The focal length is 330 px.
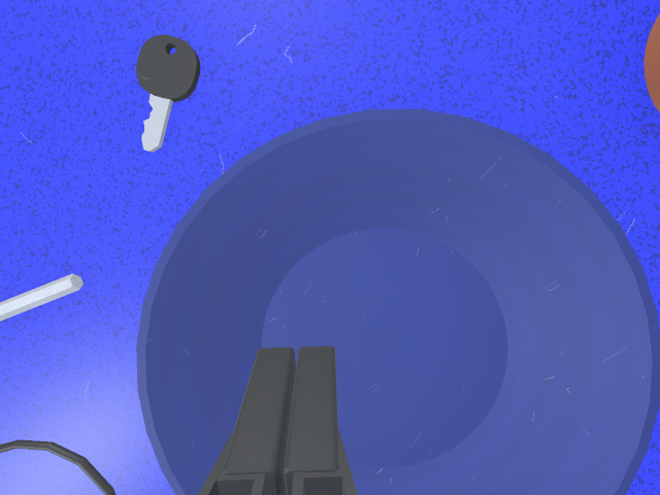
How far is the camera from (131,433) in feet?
0.439

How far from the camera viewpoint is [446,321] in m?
0.121

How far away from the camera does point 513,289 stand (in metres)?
0.117

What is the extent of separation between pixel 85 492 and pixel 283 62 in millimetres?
190

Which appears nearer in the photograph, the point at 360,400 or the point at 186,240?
the point at 186,240

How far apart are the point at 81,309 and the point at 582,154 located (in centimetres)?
19.9

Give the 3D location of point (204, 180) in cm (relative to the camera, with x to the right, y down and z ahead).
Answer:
(-4.8, -2.5, 12.6)

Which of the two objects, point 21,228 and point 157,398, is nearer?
point 157,398

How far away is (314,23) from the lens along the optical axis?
4.75 inches

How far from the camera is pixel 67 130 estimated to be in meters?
0.127

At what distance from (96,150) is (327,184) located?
3.63 inches

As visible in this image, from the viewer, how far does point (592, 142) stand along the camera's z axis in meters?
0.119

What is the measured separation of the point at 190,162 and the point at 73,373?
98 mm

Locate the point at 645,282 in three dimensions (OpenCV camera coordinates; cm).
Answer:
(9.3, 1.0, 9.7)

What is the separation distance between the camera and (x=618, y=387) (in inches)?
4.09

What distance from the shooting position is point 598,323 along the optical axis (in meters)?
0.105
